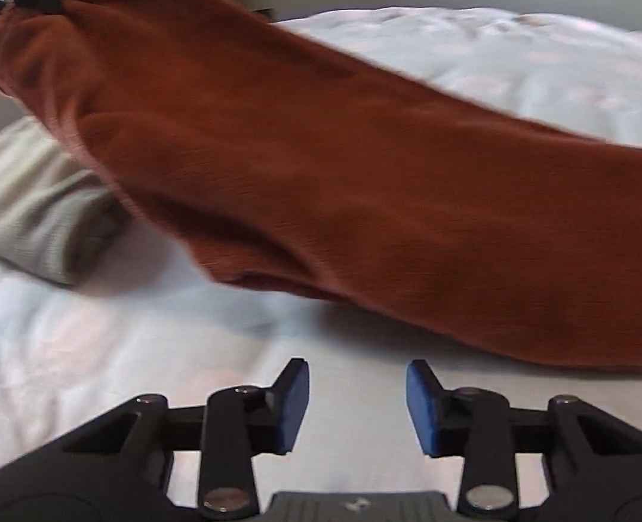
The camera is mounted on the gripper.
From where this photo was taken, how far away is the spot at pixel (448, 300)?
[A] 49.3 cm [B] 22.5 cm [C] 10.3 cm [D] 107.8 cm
B
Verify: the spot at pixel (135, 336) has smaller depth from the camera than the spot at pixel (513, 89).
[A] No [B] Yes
B
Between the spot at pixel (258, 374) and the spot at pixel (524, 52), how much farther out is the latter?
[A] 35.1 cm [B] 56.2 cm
A
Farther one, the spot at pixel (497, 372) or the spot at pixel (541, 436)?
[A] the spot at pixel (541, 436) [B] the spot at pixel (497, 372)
B
